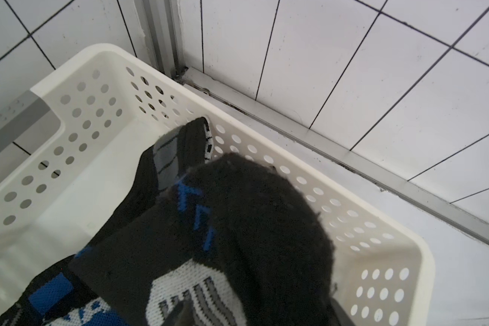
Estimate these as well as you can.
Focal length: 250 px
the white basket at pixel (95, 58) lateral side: Left
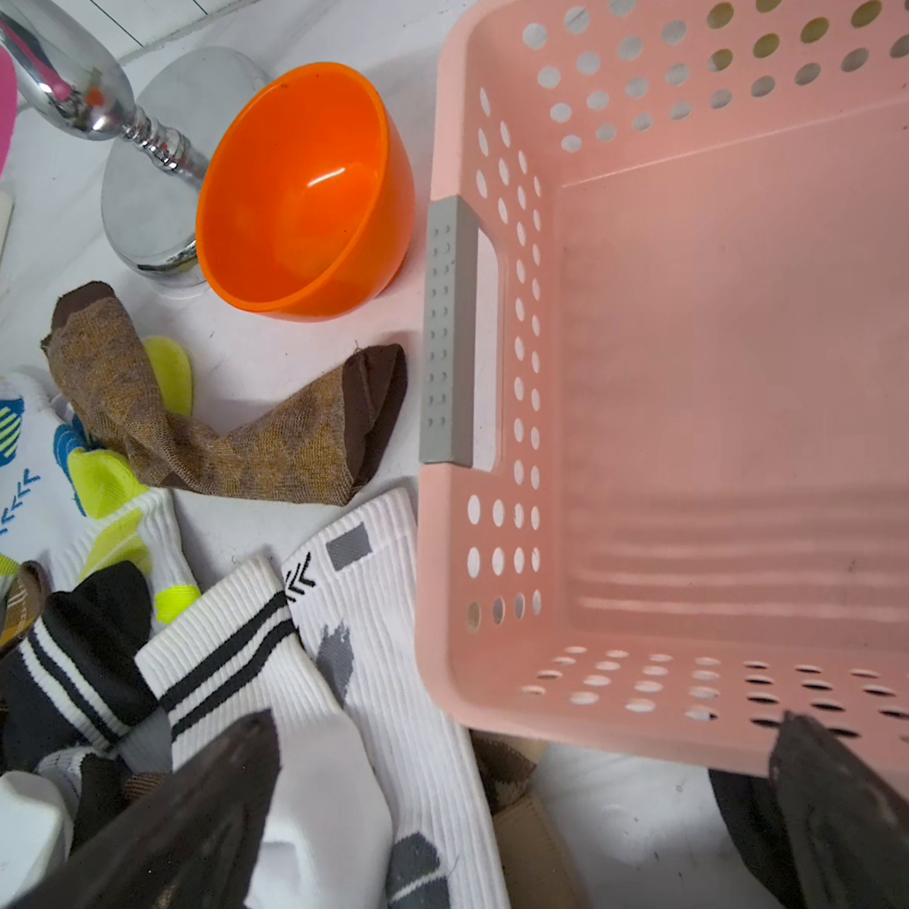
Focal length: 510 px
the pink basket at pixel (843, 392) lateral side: Right
